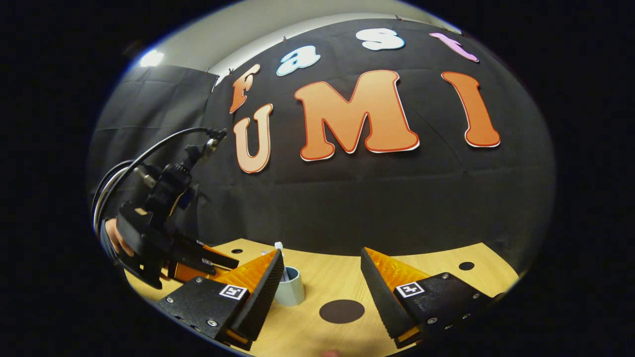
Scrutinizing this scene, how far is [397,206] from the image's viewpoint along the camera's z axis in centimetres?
39.5

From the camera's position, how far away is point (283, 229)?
58.7 cm

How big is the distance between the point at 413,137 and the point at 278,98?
19.29 inches

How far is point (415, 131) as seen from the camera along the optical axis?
1.101 feet

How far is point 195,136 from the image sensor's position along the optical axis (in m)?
0.695

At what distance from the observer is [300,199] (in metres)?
0.526

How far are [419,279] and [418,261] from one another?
431mm

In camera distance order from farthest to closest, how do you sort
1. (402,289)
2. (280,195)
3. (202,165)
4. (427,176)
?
1. (202,165)
2. (280,195)
3. (427,176)
4. (402,289)

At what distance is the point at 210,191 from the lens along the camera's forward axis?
0.718 m

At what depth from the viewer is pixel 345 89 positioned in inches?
15.58

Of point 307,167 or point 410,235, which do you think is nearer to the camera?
point 410,235

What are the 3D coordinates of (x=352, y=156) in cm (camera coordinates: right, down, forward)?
(9.0, -8.3, 42.6)

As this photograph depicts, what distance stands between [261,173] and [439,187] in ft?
1.990

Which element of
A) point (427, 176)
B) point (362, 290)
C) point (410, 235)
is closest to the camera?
point (362, 290)

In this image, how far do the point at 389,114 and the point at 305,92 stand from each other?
0.941ft

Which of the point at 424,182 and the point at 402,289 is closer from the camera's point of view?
the point at 402,289

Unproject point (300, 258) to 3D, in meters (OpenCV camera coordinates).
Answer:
(-0.071, 0.304, 0.509)

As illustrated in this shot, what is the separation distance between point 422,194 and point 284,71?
71.2cm

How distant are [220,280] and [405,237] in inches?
18.41

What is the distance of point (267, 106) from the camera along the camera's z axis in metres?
0.541

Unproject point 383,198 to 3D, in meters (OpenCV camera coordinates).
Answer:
(0.173, 0.048, 0.409)

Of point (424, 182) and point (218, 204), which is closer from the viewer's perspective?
point (424, 182)

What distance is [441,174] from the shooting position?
32.4 centimetres
